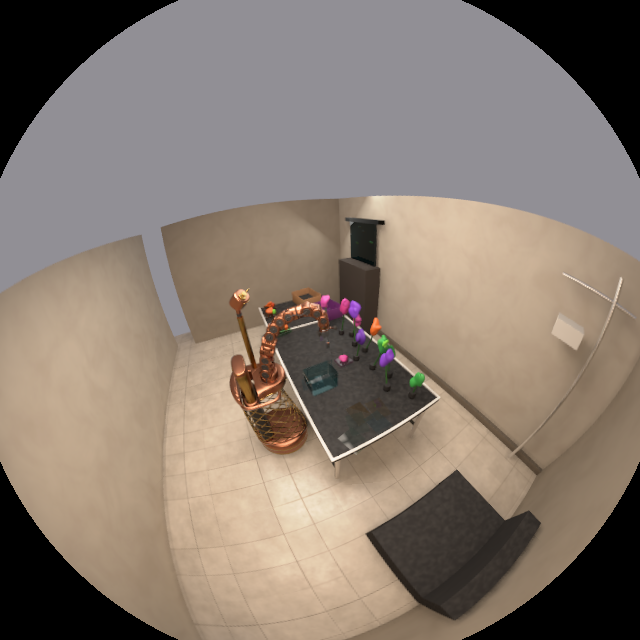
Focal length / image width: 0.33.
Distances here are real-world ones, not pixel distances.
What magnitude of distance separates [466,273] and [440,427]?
1.81m

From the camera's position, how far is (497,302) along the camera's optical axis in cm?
160.0

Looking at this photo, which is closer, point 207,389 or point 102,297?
point 102,297

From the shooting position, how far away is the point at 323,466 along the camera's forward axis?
1.80 meters

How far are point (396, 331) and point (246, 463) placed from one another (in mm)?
2897

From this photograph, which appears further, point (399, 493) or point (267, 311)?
point (267, 311)

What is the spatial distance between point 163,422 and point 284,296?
3.21 m

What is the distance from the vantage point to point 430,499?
3.495 ft

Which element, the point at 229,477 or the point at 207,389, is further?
the point at 207,389

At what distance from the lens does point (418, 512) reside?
995mm

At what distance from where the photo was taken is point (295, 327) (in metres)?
2.79

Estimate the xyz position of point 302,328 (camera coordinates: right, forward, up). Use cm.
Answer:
(-23.2, 278.2, -11.2)

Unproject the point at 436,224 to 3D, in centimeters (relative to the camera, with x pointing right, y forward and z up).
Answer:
(137.0, 204.3, 112.3)

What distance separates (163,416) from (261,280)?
2934 millimetres

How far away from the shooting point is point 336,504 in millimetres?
1426

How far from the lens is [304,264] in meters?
4.12

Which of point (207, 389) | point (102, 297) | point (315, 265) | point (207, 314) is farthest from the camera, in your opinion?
point (315, 265)

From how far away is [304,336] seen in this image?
2618mm

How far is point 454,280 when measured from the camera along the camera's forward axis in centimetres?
206.1

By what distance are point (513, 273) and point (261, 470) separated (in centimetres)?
317.5

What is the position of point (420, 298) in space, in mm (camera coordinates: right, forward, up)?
(1377, 2657, 295)

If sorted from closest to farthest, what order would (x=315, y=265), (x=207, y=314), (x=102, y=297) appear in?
(x=102, y=297) → (x=207, y=314) → (x=315, y=265)

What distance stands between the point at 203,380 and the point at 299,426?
1874 millimetres
